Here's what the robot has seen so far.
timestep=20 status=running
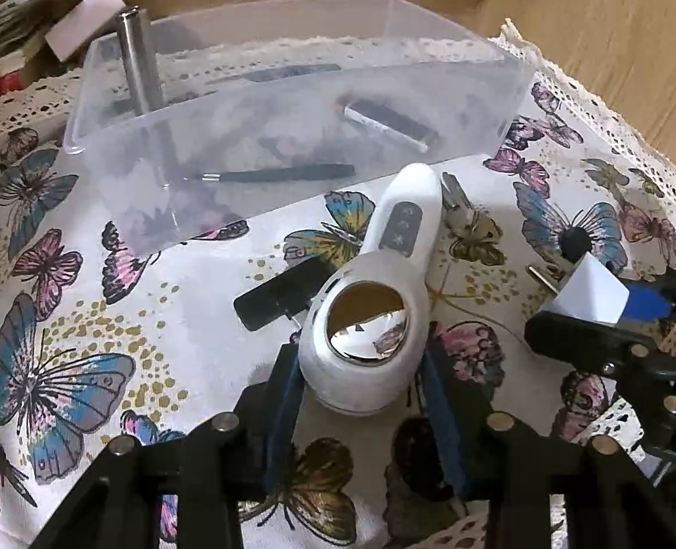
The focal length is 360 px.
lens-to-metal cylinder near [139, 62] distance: 5 in
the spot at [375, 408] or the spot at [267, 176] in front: The spot at [375, 408]
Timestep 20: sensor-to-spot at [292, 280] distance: 6 in
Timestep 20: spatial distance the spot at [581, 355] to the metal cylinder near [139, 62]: 8 in
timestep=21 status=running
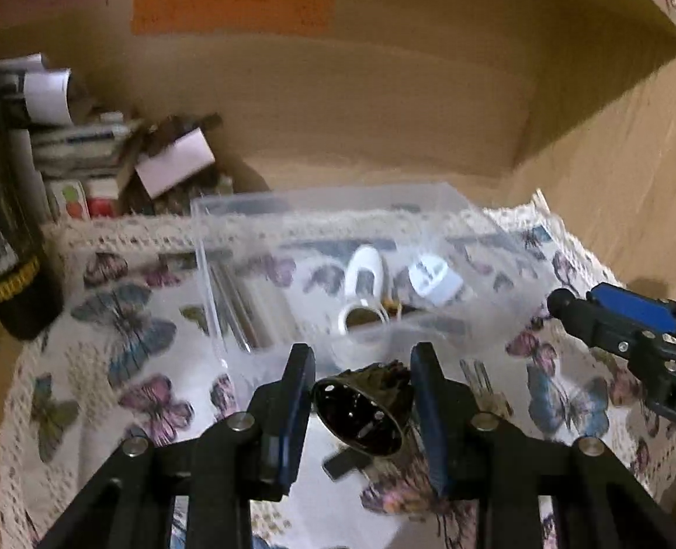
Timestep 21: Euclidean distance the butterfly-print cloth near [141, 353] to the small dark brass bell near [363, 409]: 7 in
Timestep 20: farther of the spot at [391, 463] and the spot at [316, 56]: The spot at [316, 56]
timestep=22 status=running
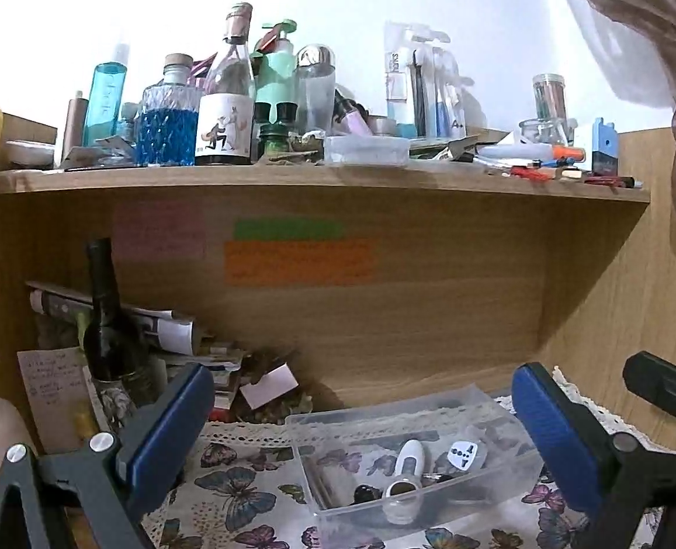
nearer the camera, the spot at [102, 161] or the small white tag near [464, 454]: The spot at [102, 161]
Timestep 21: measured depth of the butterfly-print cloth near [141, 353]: 9 in
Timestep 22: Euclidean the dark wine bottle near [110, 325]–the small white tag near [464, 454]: 16 in
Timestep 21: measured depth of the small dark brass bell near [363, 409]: 5 in
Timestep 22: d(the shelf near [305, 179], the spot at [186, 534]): 14 in
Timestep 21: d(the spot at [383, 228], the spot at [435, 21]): 10 in
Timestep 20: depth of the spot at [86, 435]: 4 in
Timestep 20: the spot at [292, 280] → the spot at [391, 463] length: 3 in
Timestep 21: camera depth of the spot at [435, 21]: 13 in
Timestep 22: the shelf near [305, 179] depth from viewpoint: 10 in
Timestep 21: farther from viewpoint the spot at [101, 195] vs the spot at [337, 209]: The spot at [337, 209]
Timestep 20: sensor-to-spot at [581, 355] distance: 4 in
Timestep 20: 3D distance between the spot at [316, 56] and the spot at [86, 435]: 13 in
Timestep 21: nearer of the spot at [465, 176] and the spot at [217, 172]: The spot at [217, 172]
